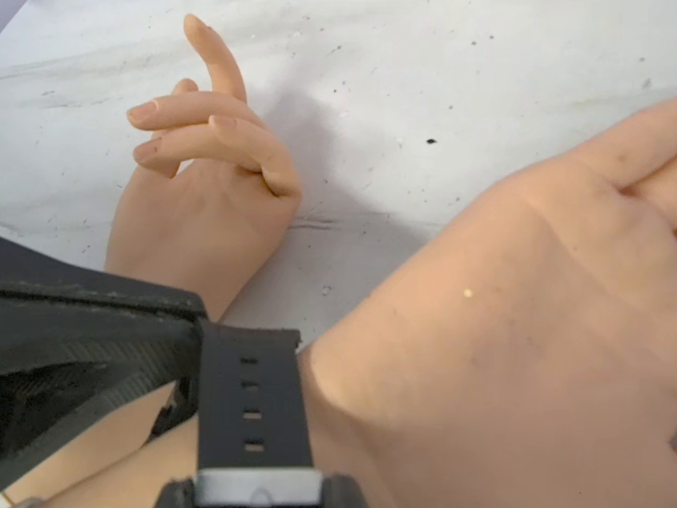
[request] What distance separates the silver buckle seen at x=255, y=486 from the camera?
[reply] 8.8 centimeters
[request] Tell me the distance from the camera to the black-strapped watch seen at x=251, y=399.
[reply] 10.1 centimeters
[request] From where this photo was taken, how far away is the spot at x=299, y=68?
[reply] 28.3 centimeters
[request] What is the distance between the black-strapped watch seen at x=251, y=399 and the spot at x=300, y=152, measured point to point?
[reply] 17.4 centimeters
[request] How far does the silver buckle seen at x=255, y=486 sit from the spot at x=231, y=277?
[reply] 14.2 centimeters
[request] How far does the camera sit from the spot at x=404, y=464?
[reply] 12.5 centimeters
